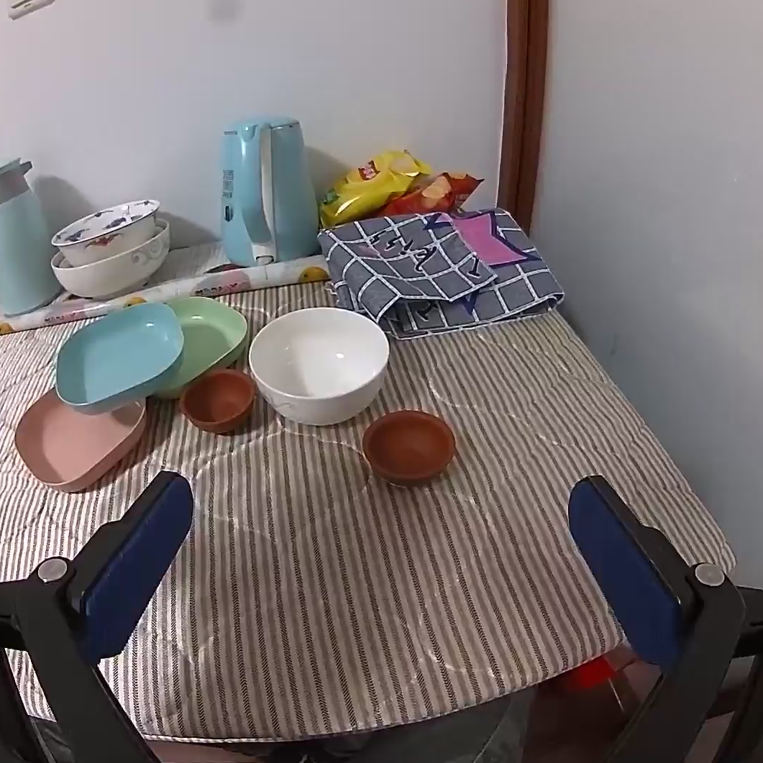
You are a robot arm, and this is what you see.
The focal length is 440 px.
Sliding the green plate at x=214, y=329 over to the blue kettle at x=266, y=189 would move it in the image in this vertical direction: up.
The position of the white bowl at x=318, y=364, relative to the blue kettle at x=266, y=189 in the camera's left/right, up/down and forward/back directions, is 8.8 centimetres right, 22.1 centimetres down and 10.5 centimetres back.
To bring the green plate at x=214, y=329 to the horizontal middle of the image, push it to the right.
